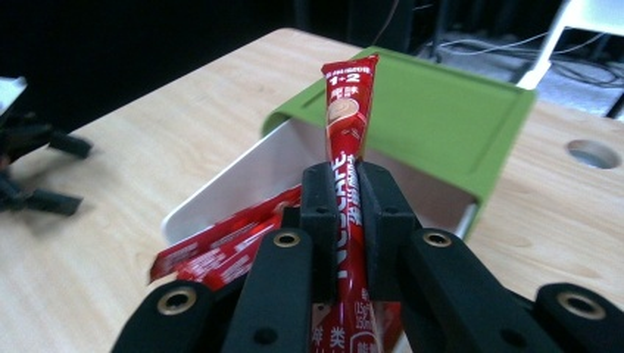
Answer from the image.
Tell me the distance from the viewpoint to the point at (192, 252).

Somewhere near 18.6cm.

What's the range from the camera to the point at (534, 165)?

It's roughly 34.9cm from the lens.

nearer the camera? the point at (19, 178) or the point at (211, 77)

The point at (19, 178) is nearer.

Would the point at (539, 178) be farther from the viewpoint than the point at (420, 268)?

yep

is the point at (147, 256) closer than 60cm to the camera

yep

